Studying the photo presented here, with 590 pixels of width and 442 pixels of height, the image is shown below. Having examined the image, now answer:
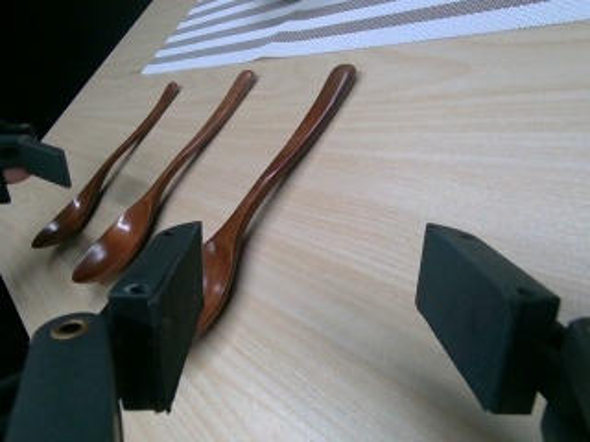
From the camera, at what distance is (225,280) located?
0.585ft

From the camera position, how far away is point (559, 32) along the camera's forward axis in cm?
16.3

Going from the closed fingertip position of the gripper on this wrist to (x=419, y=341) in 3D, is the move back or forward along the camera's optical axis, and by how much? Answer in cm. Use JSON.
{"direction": "forward", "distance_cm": 1.8}

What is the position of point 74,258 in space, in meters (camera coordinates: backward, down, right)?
(-0.296, 0.029, -0.168)

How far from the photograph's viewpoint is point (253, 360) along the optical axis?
16.2 cm

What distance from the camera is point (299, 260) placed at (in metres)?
0.18

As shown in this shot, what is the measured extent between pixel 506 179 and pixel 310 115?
0.10m

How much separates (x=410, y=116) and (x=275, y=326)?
11.0 cm

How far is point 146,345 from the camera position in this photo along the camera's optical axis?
0.07 m

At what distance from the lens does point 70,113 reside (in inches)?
21.65

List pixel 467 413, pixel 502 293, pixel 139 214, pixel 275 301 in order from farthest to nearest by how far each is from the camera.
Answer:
pixel 139 214, pixel 275 301, pixel 467 413, pixel 502 293

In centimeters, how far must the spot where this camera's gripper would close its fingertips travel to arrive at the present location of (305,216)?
7.6

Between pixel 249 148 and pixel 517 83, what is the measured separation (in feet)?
0.46

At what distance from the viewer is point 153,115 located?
0.35 meters

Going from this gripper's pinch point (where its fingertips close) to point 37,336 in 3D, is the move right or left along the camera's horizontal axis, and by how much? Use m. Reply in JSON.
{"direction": "left", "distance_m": 0.043}

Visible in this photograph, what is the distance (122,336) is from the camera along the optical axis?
67 millimetres

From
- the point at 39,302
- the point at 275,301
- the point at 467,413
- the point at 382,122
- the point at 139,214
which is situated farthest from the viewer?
the point at 39,302

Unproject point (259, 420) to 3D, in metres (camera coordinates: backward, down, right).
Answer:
(-0.147, 0.074, -0.013)

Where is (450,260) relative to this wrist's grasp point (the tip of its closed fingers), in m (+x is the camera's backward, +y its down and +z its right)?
(0.027, 0.002, 0.030)

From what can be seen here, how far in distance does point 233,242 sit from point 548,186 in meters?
0.12

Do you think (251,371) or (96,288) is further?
(96,288)

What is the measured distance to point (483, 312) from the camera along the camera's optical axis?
74 mm

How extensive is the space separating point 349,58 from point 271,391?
18.5 cm

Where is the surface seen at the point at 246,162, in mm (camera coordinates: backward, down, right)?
(-237, -34, -29)

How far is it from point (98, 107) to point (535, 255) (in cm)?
49.7

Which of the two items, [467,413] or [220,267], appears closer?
[467,413]

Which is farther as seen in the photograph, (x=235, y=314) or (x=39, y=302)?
(x=39, y=302)
